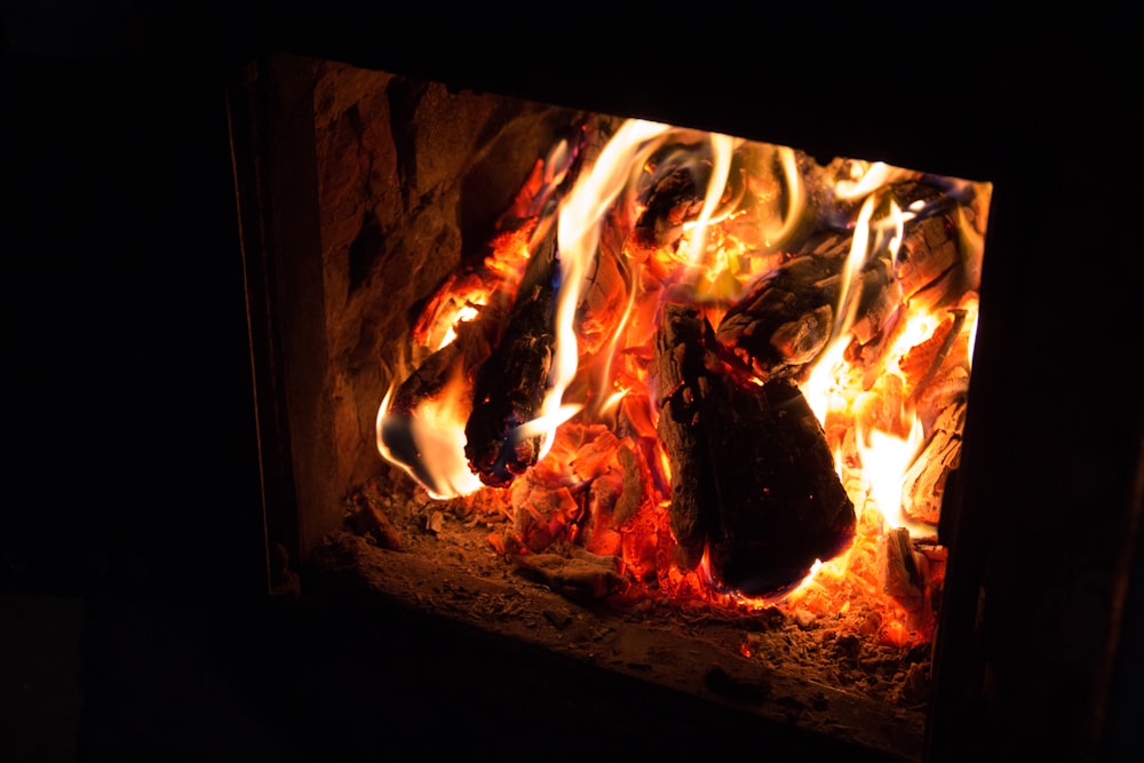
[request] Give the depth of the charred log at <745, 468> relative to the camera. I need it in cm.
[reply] 78.8 cm
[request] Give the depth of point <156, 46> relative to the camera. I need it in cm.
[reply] 71.0 cm
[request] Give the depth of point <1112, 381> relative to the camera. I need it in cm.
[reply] 62.4 cm
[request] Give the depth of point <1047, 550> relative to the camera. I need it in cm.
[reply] 65.1 cm
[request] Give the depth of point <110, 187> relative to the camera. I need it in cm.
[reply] 74.6 cm
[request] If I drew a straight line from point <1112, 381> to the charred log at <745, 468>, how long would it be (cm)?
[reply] 22.2 cm
